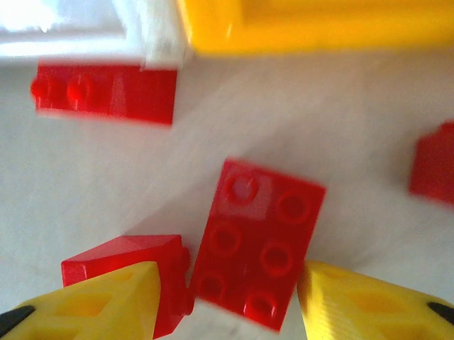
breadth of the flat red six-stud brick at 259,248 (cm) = 3.0
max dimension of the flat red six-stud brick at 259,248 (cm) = 4.4
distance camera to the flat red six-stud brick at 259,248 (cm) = 8.3
